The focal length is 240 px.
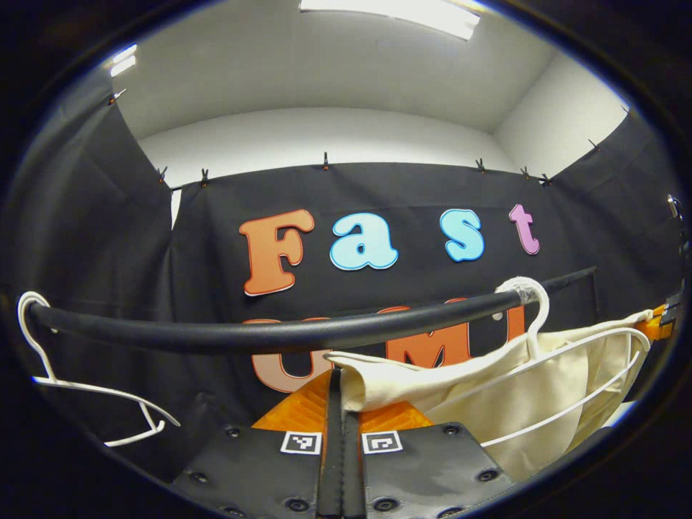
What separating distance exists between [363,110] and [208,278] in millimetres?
1950

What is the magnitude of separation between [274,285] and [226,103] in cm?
196.5

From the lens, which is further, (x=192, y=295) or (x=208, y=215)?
(x=208, y=215)

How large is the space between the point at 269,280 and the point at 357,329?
0.64m

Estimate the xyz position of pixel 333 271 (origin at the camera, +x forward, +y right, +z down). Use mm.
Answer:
(719, -39, 42)

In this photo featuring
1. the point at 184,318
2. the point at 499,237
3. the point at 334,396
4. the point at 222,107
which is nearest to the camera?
the point at 334,396

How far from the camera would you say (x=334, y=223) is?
81.3 cm

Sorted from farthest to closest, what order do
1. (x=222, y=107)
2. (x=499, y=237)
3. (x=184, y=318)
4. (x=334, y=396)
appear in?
(x=222, y=107), (x=499, y=237), (x=184, y=318), (x=334, y=396)

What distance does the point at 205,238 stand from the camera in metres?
0.78

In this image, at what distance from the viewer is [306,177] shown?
930 millimetres

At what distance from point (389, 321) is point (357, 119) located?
1945mm

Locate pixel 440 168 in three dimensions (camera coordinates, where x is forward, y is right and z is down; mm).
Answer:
(960, 454, -497)

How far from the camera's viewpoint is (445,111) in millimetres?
1633

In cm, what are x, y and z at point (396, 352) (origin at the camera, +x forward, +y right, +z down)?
(66.3, 16.2, 33.1)

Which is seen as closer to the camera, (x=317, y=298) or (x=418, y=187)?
(x=317, y=298)

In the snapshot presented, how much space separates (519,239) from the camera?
2.625ft

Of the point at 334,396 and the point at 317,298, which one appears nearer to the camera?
the point at 334,396

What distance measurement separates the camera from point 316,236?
0.79 m

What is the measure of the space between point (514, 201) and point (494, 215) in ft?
0.72

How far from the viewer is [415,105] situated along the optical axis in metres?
1.61

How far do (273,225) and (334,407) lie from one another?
2.599ft

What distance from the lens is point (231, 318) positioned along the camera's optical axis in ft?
2.21

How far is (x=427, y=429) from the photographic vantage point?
0.06m
